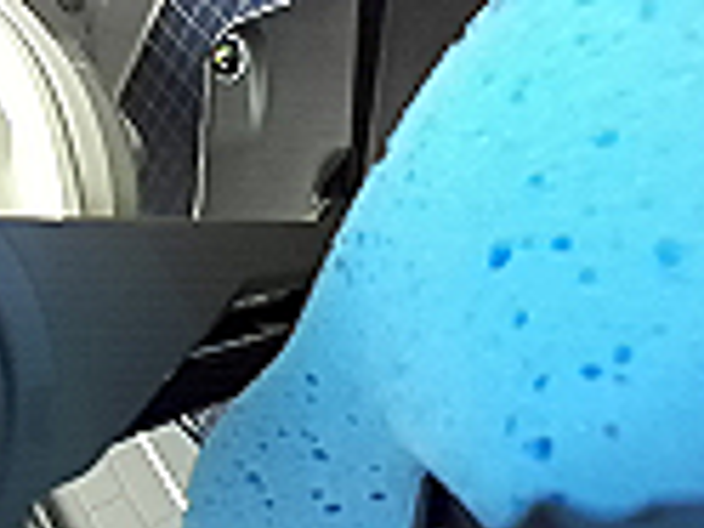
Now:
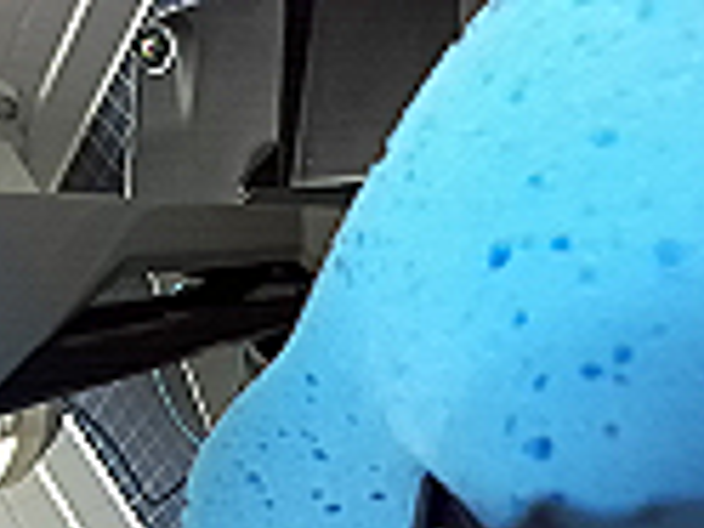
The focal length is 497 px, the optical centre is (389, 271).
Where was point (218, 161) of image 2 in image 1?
[290, 166]
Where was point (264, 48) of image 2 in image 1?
[336, 53]
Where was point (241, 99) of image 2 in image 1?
[313, 104]
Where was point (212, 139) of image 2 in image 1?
[285, 143]
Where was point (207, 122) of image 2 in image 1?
[279, 127]
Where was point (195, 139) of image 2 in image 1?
[268, 143]
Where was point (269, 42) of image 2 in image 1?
[342, 47]
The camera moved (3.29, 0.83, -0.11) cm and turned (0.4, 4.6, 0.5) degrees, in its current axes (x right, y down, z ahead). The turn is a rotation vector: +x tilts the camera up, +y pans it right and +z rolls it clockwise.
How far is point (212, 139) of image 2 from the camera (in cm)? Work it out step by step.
Same point in image 1: (285, 143)
Lens distortion: small
With the camera's turn undone = (285, 143) rotated by (-0.4, -4.6, -0.5) degrees = (242, 145)
Shift in x = 242 - 212 = 30 px
Pixels from centre = 242 - 389 = -147 px
Depth = (focal length × move right - pixels from centre × move ahead) / shift = (497 × 3.29 - (-147) × (-0.11)) / 30 = (1635.13 - 16.17) / 30 = 1618.96 / 30 = 54.0 cm
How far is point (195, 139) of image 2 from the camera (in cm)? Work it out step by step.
Same point in image 1: (268, 143)
Lens distortion: small
With the camera's turn undone = (268, 143) rotated by (-0.4, -4.6, -0.5) degrees = (224, 145)
Shift in x = 224 - 195 = 29 px
Pixels from centre = 224 - 389 = -165 px
Depth = (focal length × move right - pixels from centre × move ahead) / shift = (497 × 3.29 - (-165) × (-0.11)) / 29 = (1635.13 - 18.15) / 29 = 1616.98 / 29 = 55.8 cm
